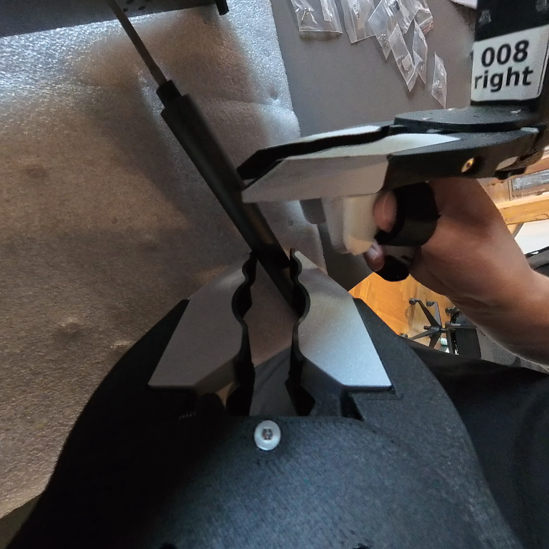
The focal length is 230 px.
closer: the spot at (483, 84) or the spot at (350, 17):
The spot at (483, 84).
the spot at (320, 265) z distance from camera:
7.6 inches.
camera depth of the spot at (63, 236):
4.0 inches.
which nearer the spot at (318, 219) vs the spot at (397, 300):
The spot at (318, 219).
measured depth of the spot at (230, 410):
5.7 inches.
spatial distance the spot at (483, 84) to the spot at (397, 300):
91.4 inches.
